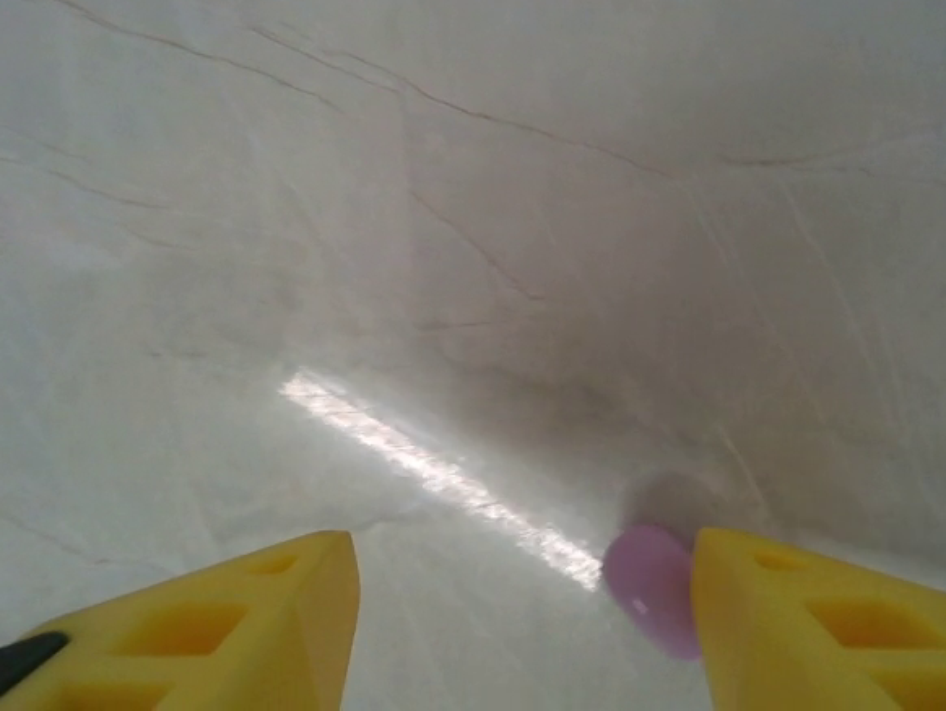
If you want to line up with the smooth lilac earbud at (650, 584), is it a left or a right move? Use a full sentence.
To line up with the smooth lilac earbud at (650, 584), the gripper must shift right.
